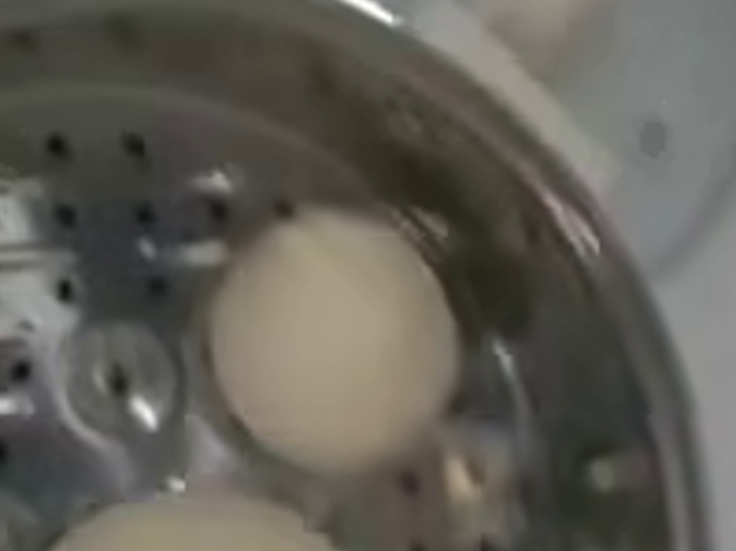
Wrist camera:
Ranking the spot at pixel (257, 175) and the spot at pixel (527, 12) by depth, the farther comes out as the spot at pixel (527, 12).
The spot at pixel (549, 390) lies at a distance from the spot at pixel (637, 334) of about 4.7 cm.
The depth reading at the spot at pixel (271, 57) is 35.9 cm.
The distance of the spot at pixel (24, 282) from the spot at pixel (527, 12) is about 29.3 cm.
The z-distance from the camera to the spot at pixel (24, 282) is 35.8 cm.
